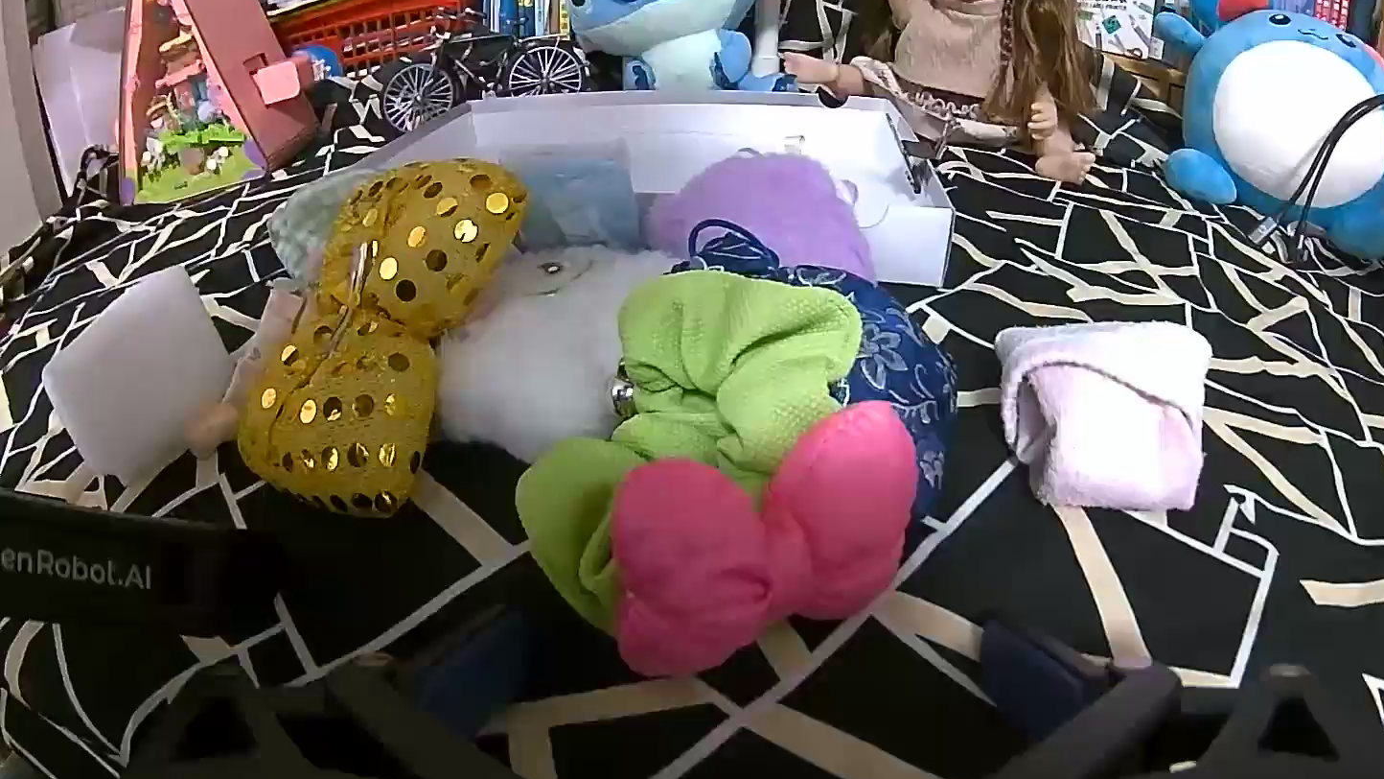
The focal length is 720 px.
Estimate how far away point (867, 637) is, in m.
0.155
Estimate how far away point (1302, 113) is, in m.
0.364
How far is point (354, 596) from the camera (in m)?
0.158
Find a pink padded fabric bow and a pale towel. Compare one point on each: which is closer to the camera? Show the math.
Pink padded fabric bow: at (710, 571), depth ≈ 12.6 cm
Pale towel: at (1099, 402), depth ≈ 17.7 cm
Depths: 12.6 < 17.7
Closer to the camera: pink padded fabric bow
